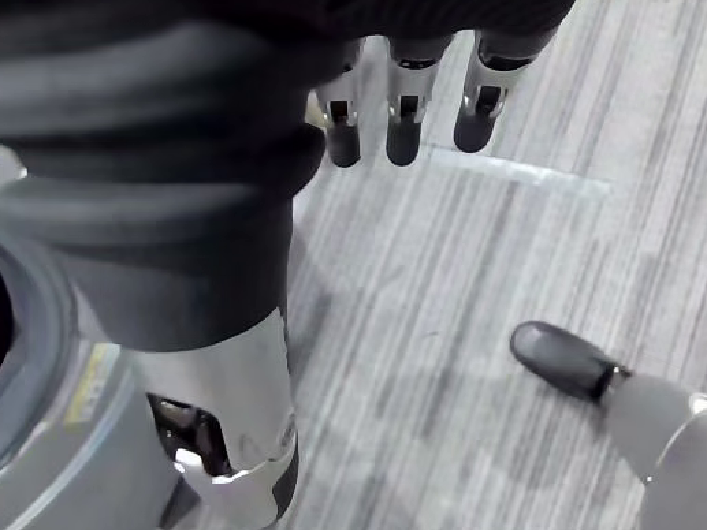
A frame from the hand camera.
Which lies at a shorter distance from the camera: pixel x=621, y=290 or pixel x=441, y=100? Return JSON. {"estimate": "pixel x=621, y=290"}
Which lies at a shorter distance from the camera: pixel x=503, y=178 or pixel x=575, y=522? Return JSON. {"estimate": "pixel x=575, y=522"}
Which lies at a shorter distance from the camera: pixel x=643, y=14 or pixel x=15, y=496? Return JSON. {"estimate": "pixel x=15, y=496"}
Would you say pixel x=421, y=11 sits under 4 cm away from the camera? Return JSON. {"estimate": false}
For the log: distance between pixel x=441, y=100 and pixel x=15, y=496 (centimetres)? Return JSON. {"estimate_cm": 72.1}
